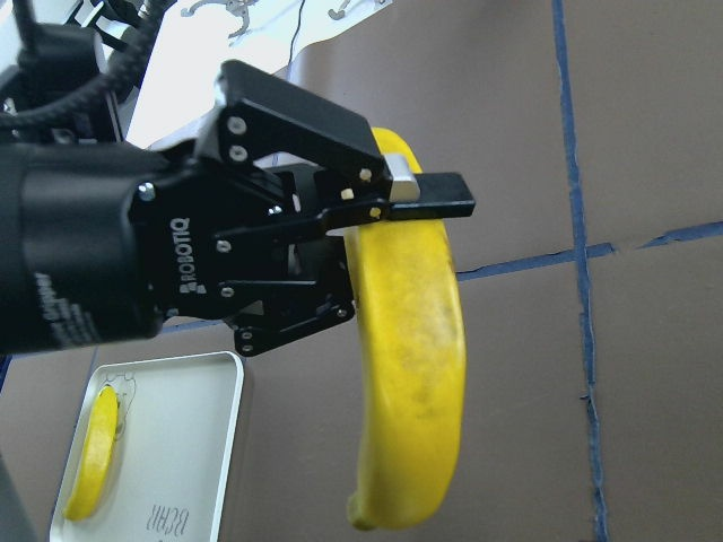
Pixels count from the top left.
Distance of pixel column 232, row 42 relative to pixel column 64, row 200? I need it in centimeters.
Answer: 116.6 centimeters
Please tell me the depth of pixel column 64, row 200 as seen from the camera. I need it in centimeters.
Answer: 17.3 centimeters
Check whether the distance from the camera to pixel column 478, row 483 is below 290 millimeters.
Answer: no
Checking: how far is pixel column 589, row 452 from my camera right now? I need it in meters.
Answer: 0.358 meters
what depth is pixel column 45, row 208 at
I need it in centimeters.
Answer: 17.1 centimeters
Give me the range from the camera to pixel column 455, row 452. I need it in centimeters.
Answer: 18.6 centimeters
